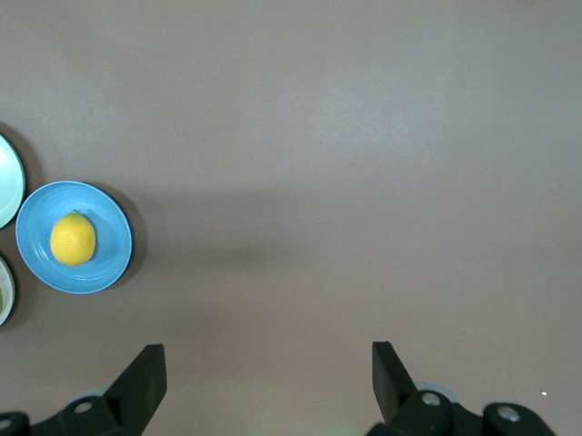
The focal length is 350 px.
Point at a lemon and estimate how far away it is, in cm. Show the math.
Location: (74, 232)
Edge pixels: (56, 223), (90, 258)
Size in the image = √((90 − 56)² + (258 − 223)²) = 49 px
Physical size ≈ 7.6 cm
Distance = focal length × physical size ÷ size in the image = 350 × 7.6 ÷ 49 = 54.3 cm
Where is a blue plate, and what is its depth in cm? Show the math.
Location: (57, 199)
Edge pixels: (31, 194), (116, 280)
Size in the image = √((116 − 31)² + (280 − 194)²) = 121 px
Physical size ≈ 19.7 cm
Distance = focal length × physical size ÷ size in the image = 350 × 19.7 ÷ 121 = 57.0 cm
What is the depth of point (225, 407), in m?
0.676
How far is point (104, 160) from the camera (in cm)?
59.1
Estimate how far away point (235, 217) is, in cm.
60.4
